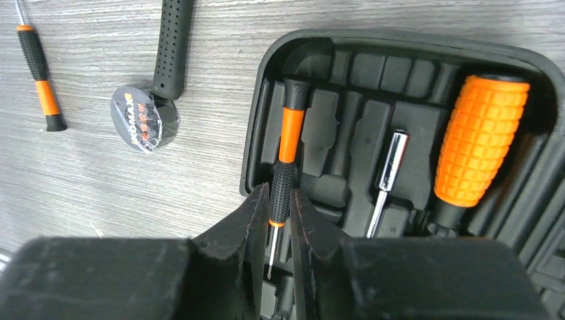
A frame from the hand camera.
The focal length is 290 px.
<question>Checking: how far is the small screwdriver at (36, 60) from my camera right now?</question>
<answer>10 in.</answer>
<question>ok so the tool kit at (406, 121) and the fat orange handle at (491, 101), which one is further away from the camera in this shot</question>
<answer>The tool kit.</answer>
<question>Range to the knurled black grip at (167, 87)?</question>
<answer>8 in.</answer>
